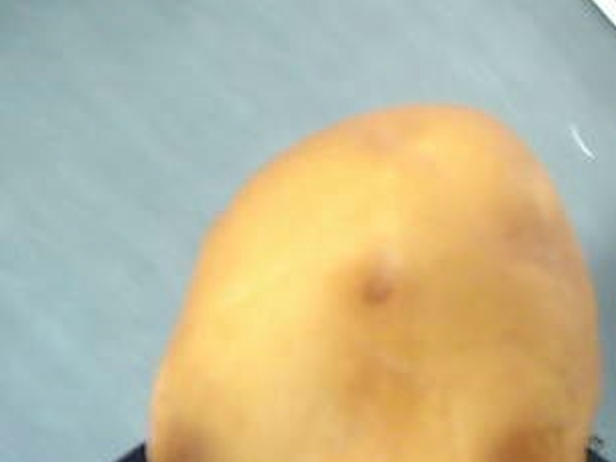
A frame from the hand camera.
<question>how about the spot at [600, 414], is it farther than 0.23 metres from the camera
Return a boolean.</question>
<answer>true</answer>
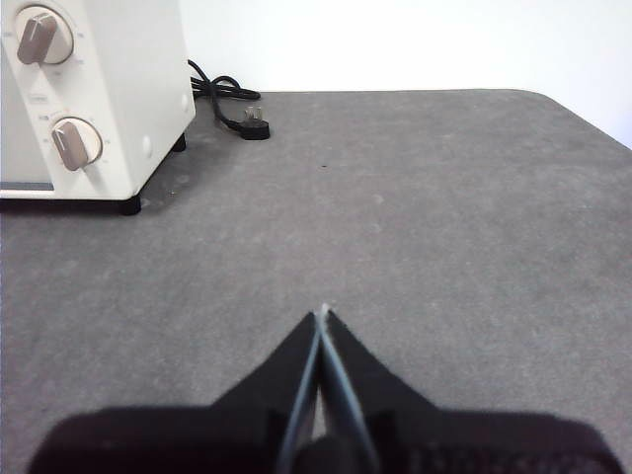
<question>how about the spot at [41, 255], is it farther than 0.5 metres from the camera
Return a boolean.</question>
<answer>false</answer>
